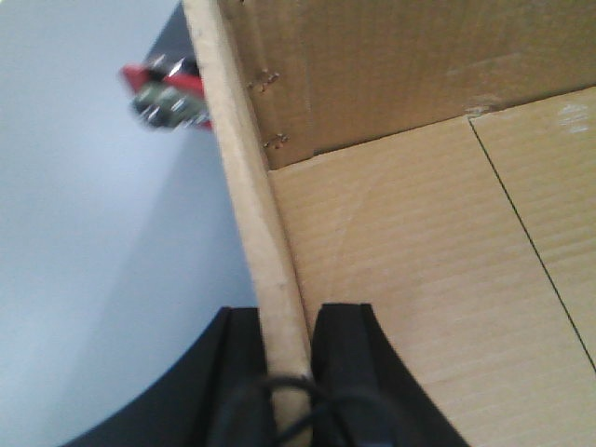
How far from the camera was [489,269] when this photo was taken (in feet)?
0.936

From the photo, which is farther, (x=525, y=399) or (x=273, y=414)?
(x=525, y=399)

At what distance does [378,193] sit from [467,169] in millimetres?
62

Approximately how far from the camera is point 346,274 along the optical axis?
0.287 meters

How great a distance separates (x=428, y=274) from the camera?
287 millimetres

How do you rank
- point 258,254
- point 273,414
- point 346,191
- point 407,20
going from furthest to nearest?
1. point 346,191
2. point 407,20
3. point 258,254
4. point 273,414

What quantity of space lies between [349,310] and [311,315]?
0.166 metres

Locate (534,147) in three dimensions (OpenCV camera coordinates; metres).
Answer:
(0.167, -0.038, 0.313)

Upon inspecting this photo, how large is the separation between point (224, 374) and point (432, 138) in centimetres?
27.4

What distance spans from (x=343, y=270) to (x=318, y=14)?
152 millimetres

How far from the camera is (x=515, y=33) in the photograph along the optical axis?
0.850 ft

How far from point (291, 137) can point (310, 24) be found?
0.323 ft

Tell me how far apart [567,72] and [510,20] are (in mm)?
87

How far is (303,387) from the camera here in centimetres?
8.3

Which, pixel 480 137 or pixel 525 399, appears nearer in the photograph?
pixel 525 399

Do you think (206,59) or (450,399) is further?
(450,399)

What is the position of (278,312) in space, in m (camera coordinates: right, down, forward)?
(-0.002, 0.022, 0.091)

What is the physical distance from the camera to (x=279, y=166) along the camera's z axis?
32.6 cm

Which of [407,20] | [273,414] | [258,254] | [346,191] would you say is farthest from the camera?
[346,191]

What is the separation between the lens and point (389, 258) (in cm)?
29.2

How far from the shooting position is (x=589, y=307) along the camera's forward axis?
0.885 feet

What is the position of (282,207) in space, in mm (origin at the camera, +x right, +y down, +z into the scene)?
(-3, 3, 315)

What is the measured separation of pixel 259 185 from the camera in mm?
113
